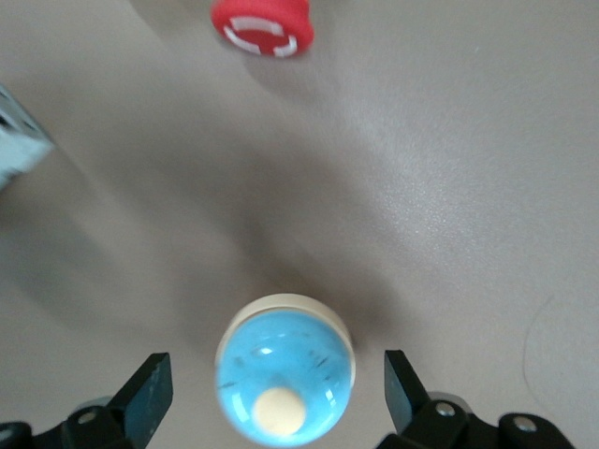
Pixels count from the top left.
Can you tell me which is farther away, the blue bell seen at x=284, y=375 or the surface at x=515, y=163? The surface at x=515, y=163
